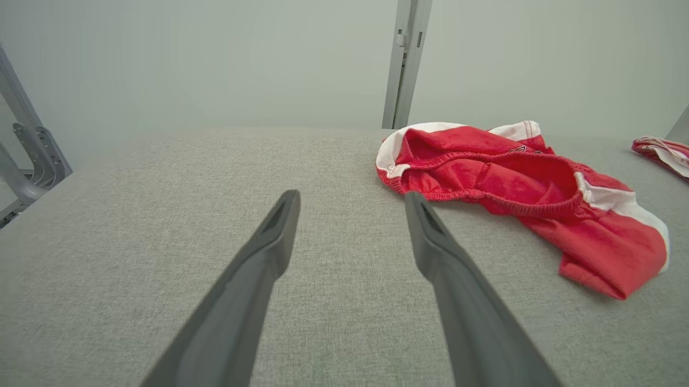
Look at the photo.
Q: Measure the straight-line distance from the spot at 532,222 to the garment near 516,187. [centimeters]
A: Around 3.7 cm, point to point.
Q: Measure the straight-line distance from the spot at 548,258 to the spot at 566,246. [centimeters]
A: Around 1.8 cm, point to point.
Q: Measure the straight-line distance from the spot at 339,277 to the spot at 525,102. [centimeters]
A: Around 84.4 cm, point to point.
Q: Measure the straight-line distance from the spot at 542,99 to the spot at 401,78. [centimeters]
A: Around 43.9 cm, point to point.
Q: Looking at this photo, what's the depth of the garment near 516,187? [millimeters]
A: It's roughly 262 mm from the lens.
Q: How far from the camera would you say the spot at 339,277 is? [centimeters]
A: Looks like 20.6 cm.
